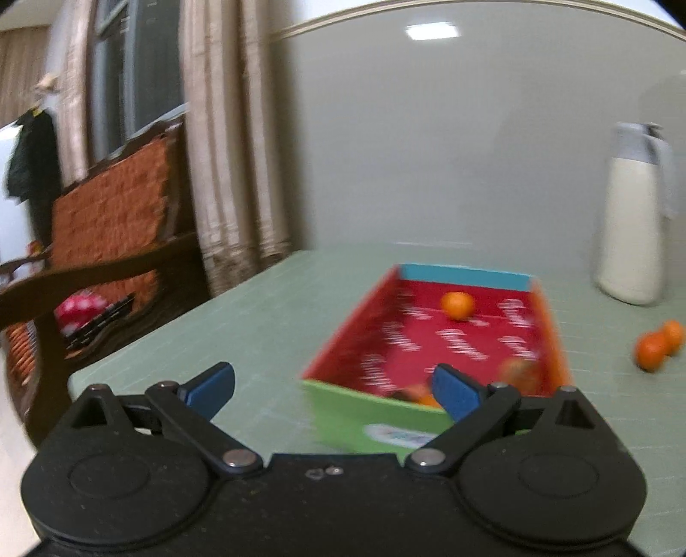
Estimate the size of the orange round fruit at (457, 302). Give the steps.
True span ≈ 3.1 cm
Opposite edges: (457, 291), (457, 320)
Apparent span = 320 − 291 = 29 px
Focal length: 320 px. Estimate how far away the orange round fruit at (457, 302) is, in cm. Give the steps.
Depth = focal length × true span / apparent span = 320 × 3.1 / 29 = 34.2 cm
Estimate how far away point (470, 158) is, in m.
0.502
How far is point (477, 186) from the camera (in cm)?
51.5
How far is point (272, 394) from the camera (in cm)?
25.4
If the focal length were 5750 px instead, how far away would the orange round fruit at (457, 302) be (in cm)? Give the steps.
Depth = focal length × true span / apparent span = 5750 × 3.1 / 29 = 614.7 cm
